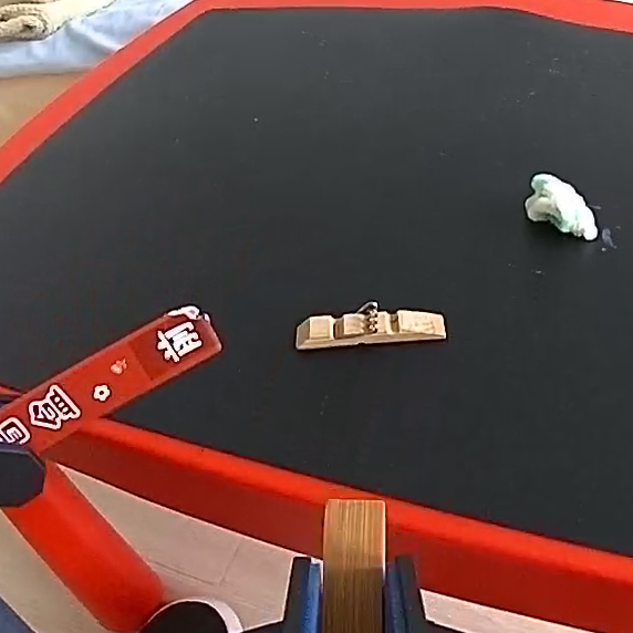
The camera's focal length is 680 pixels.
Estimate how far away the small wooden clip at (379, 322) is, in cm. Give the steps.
Physical size ≈ 5.8 cm
Edge pixels: (296, 329), (442, 318)
Apparent size = √((442 − 296)² + (329 − 318)²) = 146 px
Depth = focal length × physical size / apparent size = 680 × 5.8 / 146 = 27.0 cm
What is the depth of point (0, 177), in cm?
41.5
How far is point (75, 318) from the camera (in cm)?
30.6
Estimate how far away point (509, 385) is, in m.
0.248
